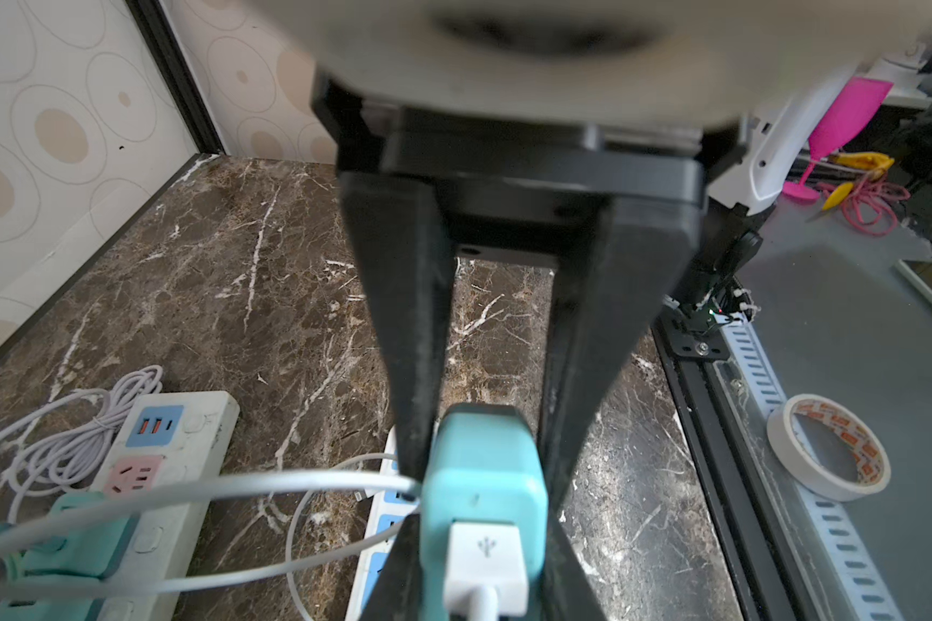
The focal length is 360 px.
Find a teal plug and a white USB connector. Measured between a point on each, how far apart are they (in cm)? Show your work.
Teal plug: at (485, 482), depth ≈ 7.0 cm
White USB connector: at (485, 570), depth ≈ 5.9 cm
Offset across the image ≈ 0.9 cm
Depth offset = 7.0 - 5.9 = 1.1 cm
Total distance = √(offset across the image² + depth offset²) = √(0.9² + 1.1²) = 1.4 cm
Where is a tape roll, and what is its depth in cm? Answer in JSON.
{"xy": [809, 406], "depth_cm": 37.5}
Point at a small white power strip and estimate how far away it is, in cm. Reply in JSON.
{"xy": [175, 433], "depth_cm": 30.7}
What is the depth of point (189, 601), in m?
0.26
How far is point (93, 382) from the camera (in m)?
0.36
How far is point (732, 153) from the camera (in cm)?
8.2
